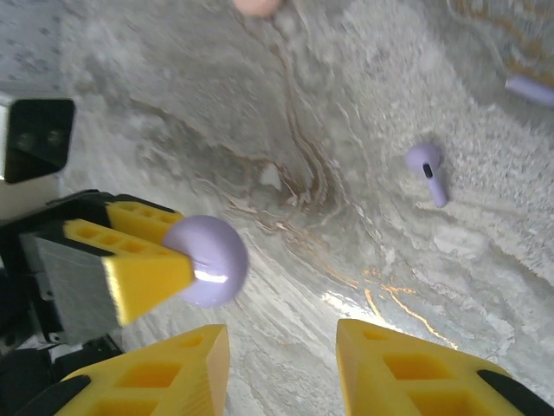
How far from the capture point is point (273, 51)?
9.58 inches

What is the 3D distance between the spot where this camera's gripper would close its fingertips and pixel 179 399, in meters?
0.041

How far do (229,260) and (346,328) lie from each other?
0.298ft

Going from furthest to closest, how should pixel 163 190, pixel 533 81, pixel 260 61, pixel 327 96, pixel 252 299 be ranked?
pixel 163 190 → pixel 252 299 → pixel 260 61 → pixel 327 96 → pixel 533 81

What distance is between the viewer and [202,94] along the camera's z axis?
0.999 feet

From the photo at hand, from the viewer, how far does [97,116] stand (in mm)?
474

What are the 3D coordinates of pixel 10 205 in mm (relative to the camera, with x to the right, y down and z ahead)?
(-132, -1, 165)

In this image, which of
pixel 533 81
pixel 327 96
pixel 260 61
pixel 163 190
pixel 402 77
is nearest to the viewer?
pixel 533 81

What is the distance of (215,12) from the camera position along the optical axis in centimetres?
28.4

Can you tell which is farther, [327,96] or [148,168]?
[148,168]

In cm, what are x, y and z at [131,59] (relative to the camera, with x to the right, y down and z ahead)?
(-17.2, -17.5, 39.3)

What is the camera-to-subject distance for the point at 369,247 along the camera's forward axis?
20.1cm

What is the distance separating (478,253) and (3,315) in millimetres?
225

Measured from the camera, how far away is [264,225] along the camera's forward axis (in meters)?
0.260

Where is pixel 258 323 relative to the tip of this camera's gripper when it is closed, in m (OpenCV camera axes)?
(-0.017, 0.057, 0.179)

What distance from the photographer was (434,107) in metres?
0.171

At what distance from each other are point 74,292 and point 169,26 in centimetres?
28.5

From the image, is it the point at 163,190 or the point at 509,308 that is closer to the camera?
the point at 509,308

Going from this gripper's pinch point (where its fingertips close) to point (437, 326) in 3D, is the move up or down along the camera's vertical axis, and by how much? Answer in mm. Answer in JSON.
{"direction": "down", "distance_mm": 27}

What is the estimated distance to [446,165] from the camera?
16.9 centimetres

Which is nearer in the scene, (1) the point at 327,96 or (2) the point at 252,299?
(1) the point at 327,96

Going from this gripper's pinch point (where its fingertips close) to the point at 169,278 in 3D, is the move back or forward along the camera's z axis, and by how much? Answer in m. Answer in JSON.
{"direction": "forward", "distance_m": 0.067}

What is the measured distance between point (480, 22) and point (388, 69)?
1.83 inches

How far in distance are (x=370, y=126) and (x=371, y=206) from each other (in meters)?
0.047

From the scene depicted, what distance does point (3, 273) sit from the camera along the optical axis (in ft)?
0.503

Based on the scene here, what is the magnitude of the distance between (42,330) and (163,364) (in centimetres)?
13.3

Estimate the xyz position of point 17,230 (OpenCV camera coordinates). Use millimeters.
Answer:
(-123, 10, 158)
